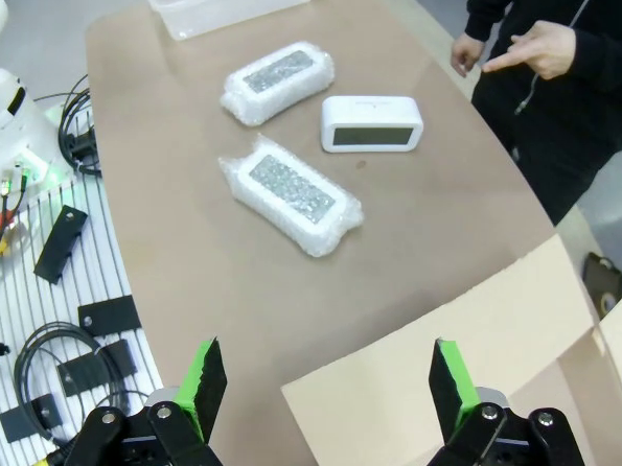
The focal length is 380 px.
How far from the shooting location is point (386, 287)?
467 millimetres

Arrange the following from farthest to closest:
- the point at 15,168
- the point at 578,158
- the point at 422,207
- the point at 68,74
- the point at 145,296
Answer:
1. the point at 68,74
2. the point at 15,168
3. the point at 578,158
4. the point at 422,207
5. the point at 145,296

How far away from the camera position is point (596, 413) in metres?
0.368

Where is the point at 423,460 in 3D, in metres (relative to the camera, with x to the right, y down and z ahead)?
(0.140, 0.278, 0.391)

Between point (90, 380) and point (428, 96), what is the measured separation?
0.739 m

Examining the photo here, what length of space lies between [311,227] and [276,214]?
0.046m

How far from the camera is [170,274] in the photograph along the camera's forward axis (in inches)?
18.25

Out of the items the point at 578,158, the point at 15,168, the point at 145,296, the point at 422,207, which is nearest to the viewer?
the point at 145,296

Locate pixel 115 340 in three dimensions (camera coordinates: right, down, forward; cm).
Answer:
(-32.7, 17.9, 55.8)

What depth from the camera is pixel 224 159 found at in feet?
1.726

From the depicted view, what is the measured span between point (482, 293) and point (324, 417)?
0.621 ft

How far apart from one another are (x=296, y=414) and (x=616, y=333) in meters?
0.393

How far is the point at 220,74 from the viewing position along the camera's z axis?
1.925 ft

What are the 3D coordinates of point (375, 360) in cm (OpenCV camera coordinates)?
(5.7, 11.2, 31.5)

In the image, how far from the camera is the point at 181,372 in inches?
16.54

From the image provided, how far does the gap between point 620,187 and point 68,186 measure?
1.925 metres

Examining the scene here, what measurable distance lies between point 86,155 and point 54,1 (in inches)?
102.58

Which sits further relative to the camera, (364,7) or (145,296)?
(364,7)

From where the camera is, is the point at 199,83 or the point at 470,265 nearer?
the point at 470,265

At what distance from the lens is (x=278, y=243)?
1.585ft

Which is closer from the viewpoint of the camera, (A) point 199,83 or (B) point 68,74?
(A) point 199,83

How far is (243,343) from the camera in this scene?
43.6cm

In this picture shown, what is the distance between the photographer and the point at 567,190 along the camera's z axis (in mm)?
631
